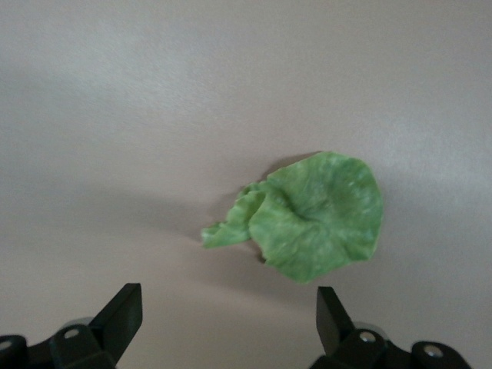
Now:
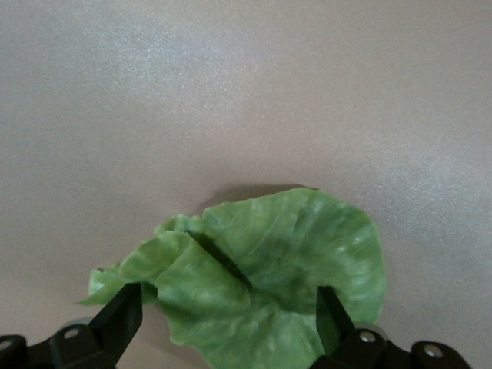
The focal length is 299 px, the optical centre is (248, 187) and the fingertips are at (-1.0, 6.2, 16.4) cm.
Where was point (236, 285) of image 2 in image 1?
[295, 216]
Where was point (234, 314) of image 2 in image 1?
[296, 235]
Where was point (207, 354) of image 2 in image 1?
[281, 268]
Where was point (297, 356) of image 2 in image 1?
[337, 257]
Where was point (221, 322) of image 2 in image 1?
[290, 242]
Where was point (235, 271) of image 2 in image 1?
[292, 209]
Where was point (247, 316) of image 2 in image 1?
[304, 235]
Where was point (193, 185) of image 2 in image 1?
[256, 163]
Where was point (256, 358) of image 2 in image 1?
[313, 262]
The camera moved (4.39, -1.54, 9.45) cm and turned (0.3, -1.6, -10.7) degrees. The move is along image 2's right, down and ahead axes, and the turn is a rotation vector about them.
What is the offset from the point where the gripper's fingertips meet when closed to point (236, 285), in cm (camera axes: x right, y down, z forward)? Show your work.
In image 1: (295, 216)
Lens distortion: small
Corrected for the turn = (295, 216) rotated by (-0.3, 1.6, 10.7) degrees = (297, 227)
Parallax in x = 297 − 236 = 61 px
Pixels from centre = 297 − 248 = 49 px
Depth = (focal length × move right − pixels from centre × move ahead) ÷ parallax = (299 × 4.39 − 49 × 9.45) ÷ 61 = (1312.61 − 463.05) ÷ 61 = 849.56 ÷ 61 = 13.9 cm
Right of the camera = (x − centre x) × depth ÷ focal length = (236 − 248) × 13.9 ÷ 299 = -0.6 cm
Down from the camera = (y − centre y) × depth ÷ focal length = (285 − 187) × 13.9 ÷ 299 = 4.6 cm
From the fingertips = (right, down, depth) − fingertips = (-0.6, 4.6, 13.9) − (-1.0, 6.2, 16.4) = (0.4, -1.6, -2.5) cm
Is that point where the fingertips would close? no
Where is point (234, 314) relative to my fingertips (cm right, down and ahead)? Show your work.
In image 1: (296, 235)
Lens distortion: small
Corrected for the turn = (296, 235) rotated by (-0.3, 1.6, 10.7) degrees = (295, 246)
Parallax in y = 246 − 314 = -68 px
Pixels from centre = 246 − 187 = 59 px
Depth = (focal length × move down − pixels from centre × move ahead) ÷ parallax = (299 × (-1.54) − 59 × 9.45) ÷ (-68) = (-460.46 − 557.55) ÷ (-68) = -1018.01 ÷ (-68) = 15.0 cm
Right of the camera = (x − centre x) × depth ÷ focal length = (234 − 248) × 15.0 ÷ 299 = -0.7 cm
Down from the camera = (y − centre y) × depth ÷ focal length = (314 − 187) × 15.0 ÷ 299 = 6.4 cm
From the fingertips = (right, down, depth) − fingertips = (-0.7, 6.4, 15.0) − (-1.0, 6.2, 16.4) = (0.3, 0.2, -1.4) cm
Is that point where the fingertips would close? yes
